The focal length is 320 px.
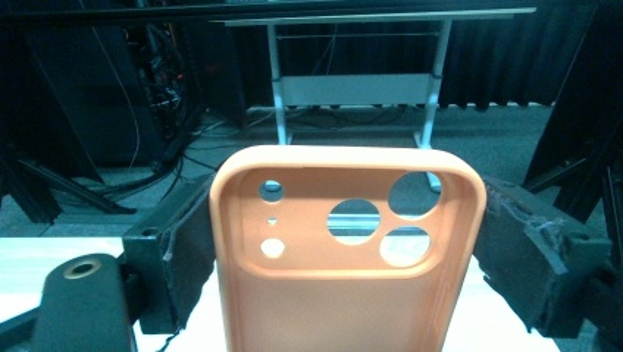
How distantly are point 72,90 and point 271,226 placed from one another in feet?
4.872

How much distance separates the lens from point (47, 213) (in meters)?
1.299

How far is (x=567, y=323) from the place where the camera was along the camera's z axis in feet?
0.223

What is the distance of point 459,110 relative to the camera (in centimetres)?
204.8

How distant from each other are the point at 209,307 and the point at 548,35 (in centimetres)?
227.0

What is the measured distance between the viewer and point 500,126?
186.5 cm

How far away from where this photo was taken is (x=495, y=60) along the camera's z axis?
6.161 feet

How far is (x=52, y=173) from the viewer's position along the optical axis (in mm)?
1245

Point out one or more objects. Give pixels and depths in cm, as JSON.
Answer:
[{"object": "orange phone case", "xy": [346, 292], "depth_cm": 10.0}]

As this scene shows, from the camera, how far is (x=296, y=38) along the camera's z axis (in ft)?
5.467

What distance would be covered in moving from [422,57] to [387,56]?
0.667 feet

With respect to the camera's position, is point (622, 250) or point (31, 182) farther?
point (31, 182)

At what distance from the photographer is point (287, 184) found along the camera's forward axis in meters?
0.088

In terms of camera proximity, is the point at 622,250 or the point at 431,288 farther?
the point at 622,250

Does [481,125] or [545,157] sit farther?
[481,125]

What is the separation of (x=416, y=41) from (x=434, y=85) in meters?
0.413

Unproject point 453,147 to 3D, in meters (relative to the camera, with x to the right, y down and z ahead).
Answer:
(0.766, -0.150, 1.710)

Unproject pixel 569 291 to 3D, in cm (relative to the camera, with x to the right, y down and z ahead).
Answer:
(5.3, 2.4, 6.5)
